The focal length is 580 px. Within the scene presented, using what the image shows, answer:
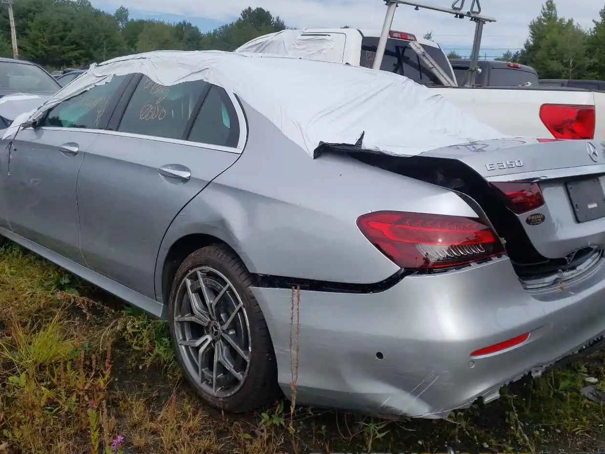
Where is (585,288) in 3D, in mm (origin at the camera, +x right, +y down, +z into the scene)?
(1175, 257, 2391)

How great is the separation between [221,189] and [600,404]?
2.09 meters

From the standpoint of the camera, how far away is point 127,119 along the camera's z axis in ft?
11.0

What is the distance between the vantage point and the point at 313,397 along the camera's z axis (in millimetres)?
2269

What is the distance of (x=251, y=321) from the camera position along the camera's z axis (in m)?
2.38

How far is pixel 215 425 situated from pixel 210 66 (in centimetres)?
173

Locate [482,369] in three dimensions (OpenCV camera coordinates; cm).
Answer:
(62, 49, 199)

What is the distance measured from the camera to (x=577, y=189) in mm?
2383

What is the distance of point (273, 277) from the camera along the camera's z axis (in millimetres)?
2283

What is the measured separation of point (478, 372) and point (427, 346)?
212 millimetres

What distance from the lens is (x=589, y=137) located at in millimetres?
3624

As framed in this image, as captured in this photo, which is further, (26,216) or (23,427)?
(26,216)

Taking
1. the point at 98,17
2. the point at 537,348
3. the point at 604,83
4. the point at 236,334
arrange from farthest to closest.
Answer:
the point at 98,17 > the point at 604,83 > the point at 236,334 > the point at 537,348

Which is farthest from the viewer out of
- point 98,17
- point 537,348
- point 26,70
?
point 98,17

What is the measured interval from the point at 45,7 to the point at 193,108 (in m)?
71.4

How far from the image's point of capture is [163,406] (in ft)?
9.00

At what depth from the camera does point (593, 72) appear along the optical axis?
5880cm

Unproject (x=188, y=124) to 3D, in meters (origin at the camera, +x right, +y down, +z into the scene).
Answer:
(-0.57, -0.52, 2.93)

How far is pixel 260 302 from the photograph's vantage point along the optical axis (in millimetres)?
2331

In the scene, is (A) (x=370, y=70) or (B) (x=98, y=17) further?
(B) (x=98, y=17)

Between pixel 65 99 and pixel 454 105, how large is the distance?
254 centimetres

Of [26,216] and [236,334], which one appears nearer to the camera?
[236,334]

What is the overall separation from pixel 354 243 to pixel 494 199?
0.55 metres
